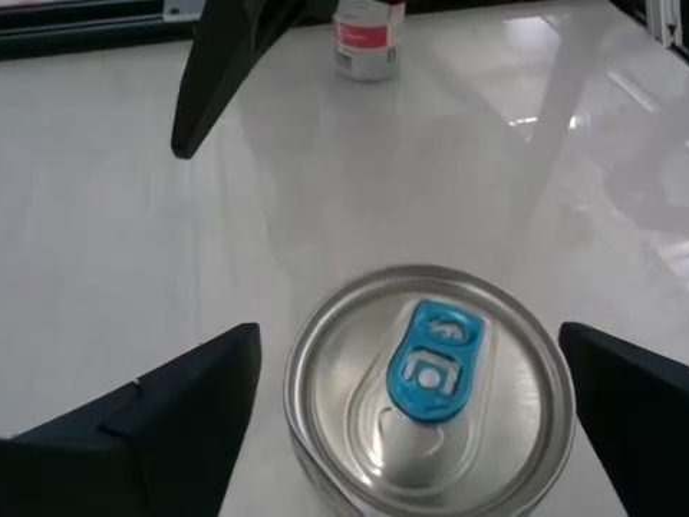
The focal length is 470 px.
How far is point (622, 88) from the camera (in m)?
0.382
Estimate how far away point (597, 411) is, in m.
0.091
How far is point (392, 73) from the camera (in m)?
0.387
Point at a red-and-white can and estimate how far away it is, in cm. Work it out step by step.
Location: (371, 50)
Endpoints: (336, 40), (399, 40)
Size in the image = 399 - 336 = 63 px
Actual size ~ 5.0 cm
Distance from the camera = focal length * actual size / size in the image = 470 * 5.0 / 63 = 37.3 cm
